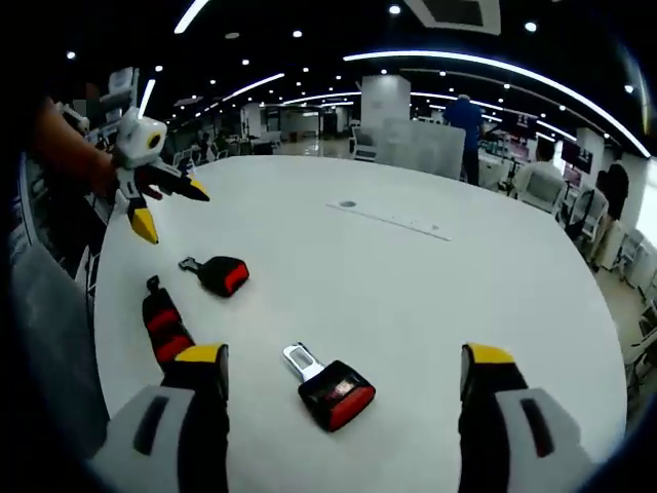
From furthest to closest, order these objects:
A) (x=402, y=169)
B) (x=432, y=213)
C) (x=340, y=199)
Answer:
(x=402, y=169) → (x=340, y=199) → (x=432, y=213)

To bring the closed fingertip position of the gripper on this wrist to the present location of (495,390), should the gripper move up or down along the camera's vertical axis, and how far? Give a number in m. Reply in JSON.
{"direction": "up", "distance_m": 0.017}

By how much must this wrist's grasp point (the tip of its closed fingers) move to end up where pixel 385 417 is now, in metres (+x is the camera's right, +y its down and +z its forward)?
(0.037, 0.075, 0.011)

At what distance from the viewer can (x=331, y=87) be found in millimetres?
5059

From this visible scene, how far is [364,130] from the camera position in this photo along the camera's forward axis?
2666 mm

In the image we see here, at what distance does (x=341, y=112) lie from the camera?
17.362 feet

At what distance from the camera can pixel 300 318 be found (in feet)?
0.76

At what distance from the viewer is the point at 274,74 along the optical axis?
165.02 inches

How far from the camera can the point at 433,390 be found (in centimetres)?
15.3

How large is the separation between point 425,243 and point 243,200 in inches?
19.08

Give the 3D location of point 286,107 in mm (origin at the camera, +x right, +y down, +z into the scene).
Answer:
(-1426, -4257, 5266)

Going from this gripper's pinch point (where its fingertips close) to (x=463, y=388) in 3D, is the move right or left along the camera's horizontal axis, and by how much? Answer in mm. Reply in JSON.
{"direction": "right", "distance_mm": 46}

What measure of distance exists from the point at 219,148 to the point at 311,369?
580.9 cm

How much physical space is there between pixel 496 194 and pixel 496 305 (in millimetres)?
755

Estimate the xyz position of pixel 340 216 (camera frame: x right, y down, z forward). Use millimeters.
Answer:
(11, -76, 463)

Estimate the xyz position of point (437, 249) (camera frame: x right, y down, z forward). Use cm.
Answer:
(18.1, -0.4, 35.4)

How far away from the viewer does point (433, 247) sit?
361 mm

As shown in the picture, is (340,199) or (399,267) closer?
(399,267)

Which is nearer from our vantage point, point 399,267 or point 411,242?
point 399,267

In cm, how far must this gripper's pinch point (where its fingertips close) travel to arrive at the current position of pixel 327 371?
4.7

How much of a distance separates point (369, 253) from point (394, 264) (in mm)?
47

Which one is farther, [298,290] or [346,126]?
[346,126]

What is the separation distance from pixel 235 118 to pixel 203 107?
1165 millimetres

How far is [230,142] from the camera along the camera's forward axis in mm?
4532

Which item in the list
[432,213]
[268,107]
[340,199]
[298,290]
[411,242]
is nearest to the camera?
[298,290]

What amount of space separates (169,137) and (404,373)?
7358mm

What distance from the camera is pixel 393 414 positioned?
0.454ft
